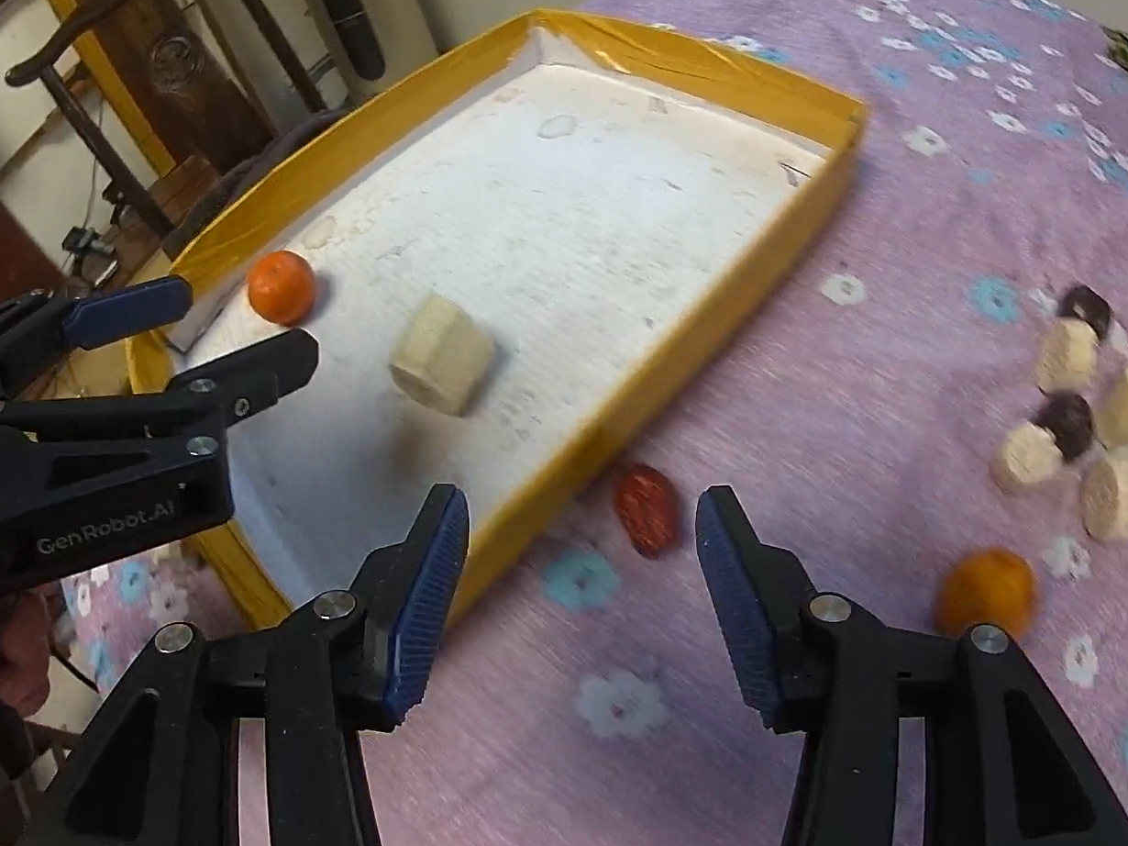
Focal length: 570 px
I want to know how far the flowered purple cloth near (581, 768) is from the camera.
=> 13 cm.
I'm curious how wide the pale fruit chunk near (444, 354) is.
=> 3 cm.
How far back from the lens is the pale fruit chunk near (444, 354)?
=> 19 cm.
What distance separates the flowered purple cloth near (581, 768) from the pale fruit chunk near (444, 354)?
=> 14 cm.
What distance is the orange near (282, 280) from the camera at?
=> 23 cm.
